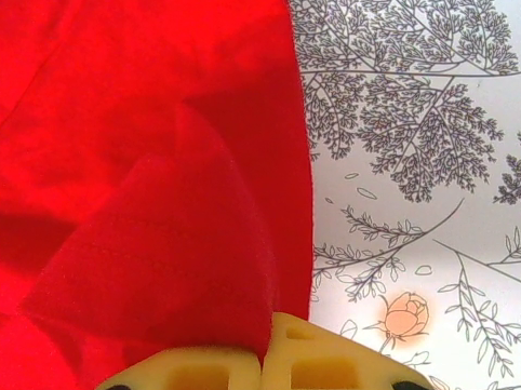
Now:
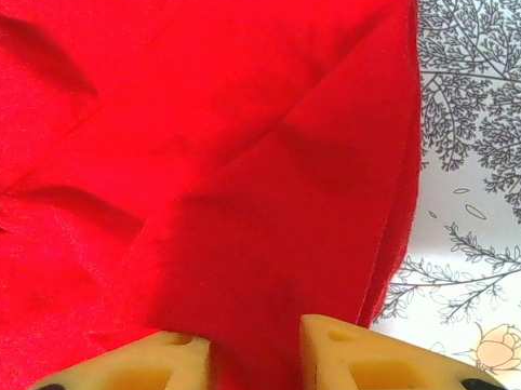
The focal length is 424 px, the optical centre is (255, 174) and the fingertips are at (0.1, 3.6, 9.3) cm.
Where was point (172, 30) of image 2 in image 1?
[60, 54]
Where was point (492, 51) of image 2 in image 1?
[362, 48]
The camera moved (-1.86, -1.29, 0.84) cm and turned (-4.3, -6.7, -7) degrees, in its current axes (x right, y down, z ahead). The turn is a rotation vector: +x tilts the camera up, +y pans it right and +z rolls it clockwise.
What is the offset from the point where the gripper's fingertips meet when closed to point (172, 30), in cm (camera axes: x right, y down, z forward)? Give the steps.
Same point in image 1: (60, 54)
Lens distortion: small
With the camera's turn undone = (60, 54) rotated by (4.3, 6.7, 7) degrees = (130, 5)
Shift in x = 130 - 172 = -42 px
Pixels from centre = 130 - 255 = -125 px
Depth = (focal length * move right - pixels from centre * move ahead) / shift = (424 * (-1.86) - (-125) * 0.84) / (-42) = (-788.64 - (-105)) / (-42) = -683.64 / (-42) = 16.3 cm
Right of the camera = (x - centre x) * depth / focal length = (172 - 255) * 16.3 / 424 = -3.2 cm
Down from the camera = (y - centre y) * depth / focal length = (30 - 174) * 16.3 / 424 = -5.5 cm
Offset = (right, down, depth) - fingertips = (-3.2, -5.5, 16.3) - (0.1, 3.6, 9.3) = (-3.3, -9.1, 7.0) cm
Would closing now pinch that exact spot? no
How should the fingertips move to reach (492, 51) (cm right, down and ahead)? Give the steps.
Same point in image 1: (362, 48)
Lens distortion: small
With the camera's turn undone = (362, 48) rotated by (4.3, 6.7, 7) degrees = (438, 25)
Shift in x = 438 - 492 = -54 px
Pixels from centre = 438 - 255 = 183 px
Depth = (focal length * move right - pixels from centre * move ahead) / shift = (424 * (-1.86) - 183 * 0.84) / (-54) = (-788.64 - 153.72) / (-54) = -942.36 / (-54) = 17.5 cm
Right of the camera: about 9.9 cm
Down from the camera: about -5.2 cm
Offset = (right, down, depth) - fingertips = (9.9, -5.2, 17.5) - (0.1, 3.6, 9.3) = (9.8, -8.8, 8.2) cm
Would closing now pinch that exact spot? no
